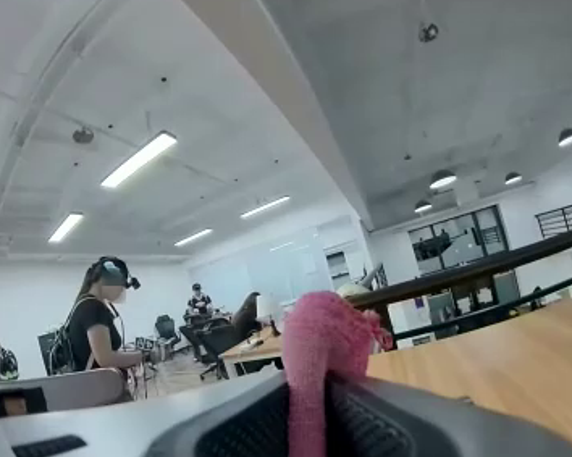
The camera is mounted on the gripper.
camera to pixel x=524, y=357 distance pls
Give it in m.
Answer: roughly 0.44 metres
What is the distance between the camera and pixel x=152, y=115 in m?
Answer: roughly 2.83 metres
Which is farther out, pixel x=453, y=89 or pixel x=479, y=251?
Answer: pixel x=479, y=251
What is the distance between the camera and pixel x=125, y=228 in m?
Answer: roughly 5.52 metres
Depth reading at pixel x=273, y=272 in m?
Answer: roughly 5.68 metres
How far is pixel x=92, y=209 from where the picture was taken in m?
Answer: roughly 4.27 metres
